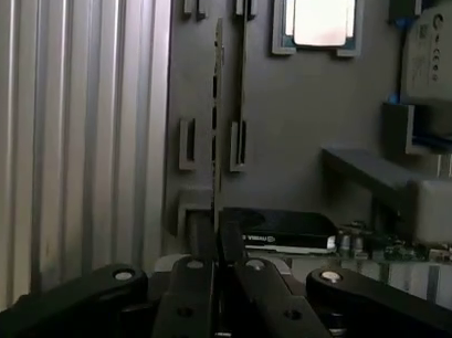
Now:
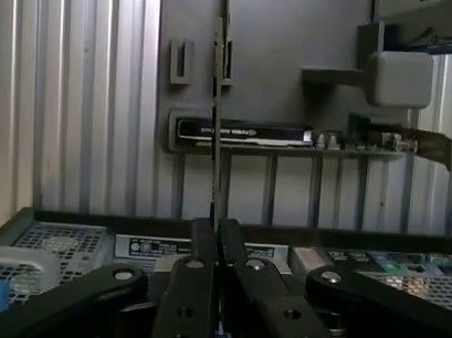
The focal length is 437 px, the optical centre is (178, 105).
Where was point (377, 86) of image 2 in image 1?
[417, 221]
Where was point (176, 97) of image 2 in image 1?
[185, 179]
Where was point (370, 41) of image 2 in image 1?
[397, 126]
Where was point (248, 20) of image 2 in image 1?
[263, 95]
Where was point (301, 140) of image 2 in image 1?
[324, 248]
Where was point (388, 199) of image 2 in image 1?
[413, 284]
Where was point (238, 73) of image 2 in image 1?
[251, 152]
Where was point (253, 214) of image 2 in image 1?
hidden
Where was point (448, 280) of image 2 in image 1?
out of view
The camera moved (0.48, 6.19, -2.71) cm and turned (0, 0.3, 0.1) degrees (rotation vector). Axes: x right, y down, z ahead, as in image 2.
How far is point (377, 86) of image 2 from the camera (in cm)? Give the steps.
In image 1: (417, 221)
Lens distortion: small
Corrected for the turn = (417, 221) rotated by (0, -0.3, -0.1) degrees = (414, 220)
Parallax in y = 220 − 86 = 134 px
Pixels from centre = 220 − 105 = 115 px
Depth = (focal length × move down − pixels from centre × move ahead) ÷ parallax = (437 × 6.19 − 115 × (-2.71)) ÷ 134 = (2705.03 − (-311.65)) ÷ 134 = 3016.68 ÷ 134 = 22.5 cm
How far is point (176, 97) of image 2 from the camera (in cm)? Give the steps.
In image 1: (185, 179)
Lens distortion: small
Corrected for the turn = (185, 179) rotated by (0, -0.3, -0.1) degrees = (183, 179)
Parallax in y = 179 − 97 = 82 px
Pixels from centre = 179 − 105 = 74 px
Depth = (focal length × move down − pixels from centre × move ahead) ÷ parallax = (437 × 6.19 − 74 × (-2.71)) ÷ 82 = (2705.03 − (-200.54)) ÷ 82 = 2905.57 ÷ 82 = 35.4 cm
